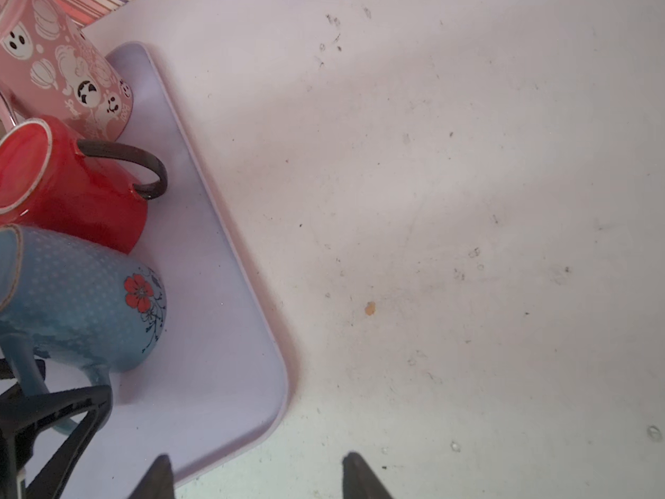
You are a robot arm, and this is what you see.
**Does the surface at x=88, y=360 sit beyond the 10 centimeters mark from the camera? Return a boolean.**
true

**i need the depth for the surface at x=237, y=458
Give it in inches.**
Its depth is about 7.9 inches.

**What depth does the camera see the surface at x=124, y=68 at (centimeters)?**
It's roughly 33.8 centimeters from the lens.

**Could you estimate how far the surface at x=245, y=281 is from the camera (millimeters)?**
Approximately 237 millimeters.

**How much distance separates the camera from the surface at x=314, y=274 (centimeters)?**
Roughly 23.3 centimeters from the viewpoint.

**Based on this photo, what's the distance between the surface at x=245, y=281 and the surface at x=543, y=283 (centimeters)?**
About 16.7 centimeters, straight-line.

